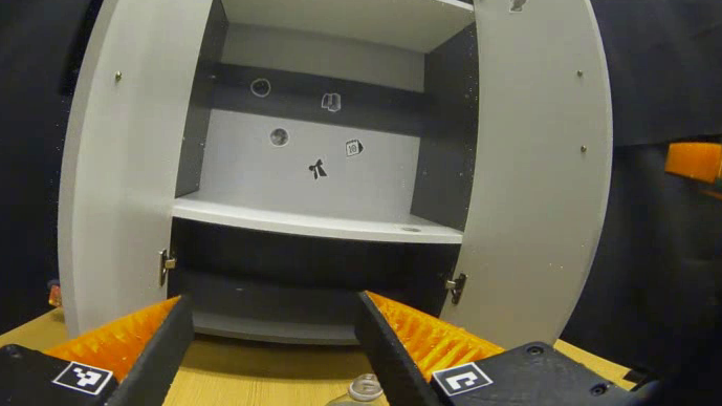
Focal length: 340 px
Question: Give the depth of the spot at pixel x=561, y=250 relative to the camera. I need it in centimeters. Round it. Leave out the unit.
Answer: 33

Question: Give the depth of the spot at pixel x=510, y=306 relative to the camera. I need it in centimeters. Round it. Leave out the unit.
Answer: 40

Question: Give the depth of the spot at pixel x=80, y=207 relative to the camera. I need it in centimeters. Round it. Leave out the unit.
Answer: 16

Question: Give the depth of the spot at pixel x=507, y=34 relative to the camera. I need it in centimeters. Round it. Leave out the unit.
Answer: 42

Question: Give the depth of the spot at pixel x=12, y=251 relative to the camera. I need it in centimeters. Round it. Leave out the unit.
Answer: 56

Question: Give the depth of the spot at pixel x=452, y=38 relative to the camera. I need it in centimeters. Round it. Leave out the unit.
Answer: 60

